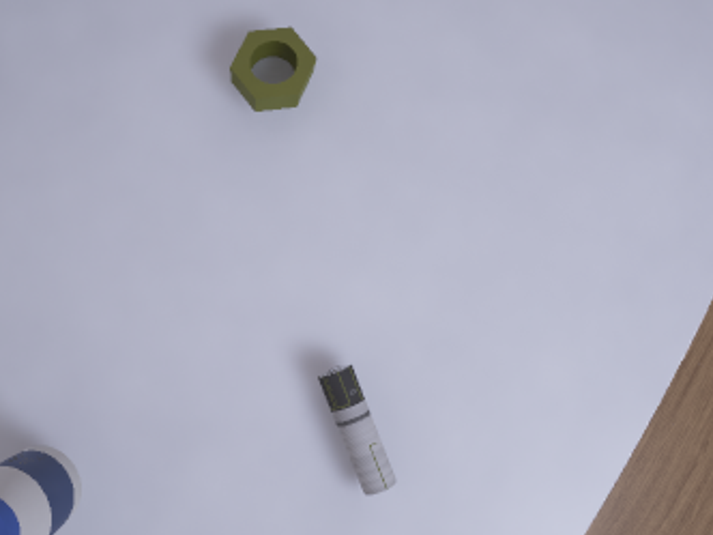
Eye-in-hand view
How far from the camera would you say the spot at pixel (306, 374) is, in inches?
~12.8 inches.
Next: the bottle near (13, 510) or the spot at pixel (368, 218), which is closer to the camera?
The bottle near (13, 510).
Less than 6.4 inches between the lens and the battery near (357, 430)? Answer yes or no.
No.
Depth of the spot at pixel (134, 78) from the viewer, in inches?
~12.8 inches.
